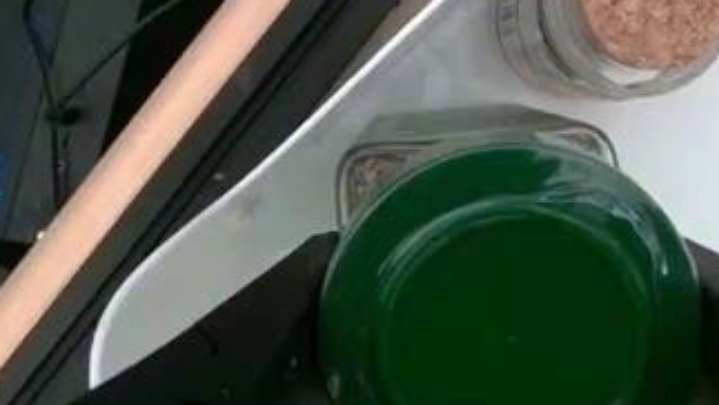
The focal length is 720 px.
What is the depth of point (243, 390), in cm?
6.2
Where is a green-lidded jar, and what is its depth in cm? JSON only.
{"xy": [510, 303], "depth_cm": 7.8}
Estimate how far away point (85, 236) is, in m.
0.169
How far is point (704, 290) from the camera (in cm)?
8.4
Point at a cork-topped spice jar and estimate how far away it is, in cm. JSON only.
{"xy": [615, 12], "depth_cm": 13.0}
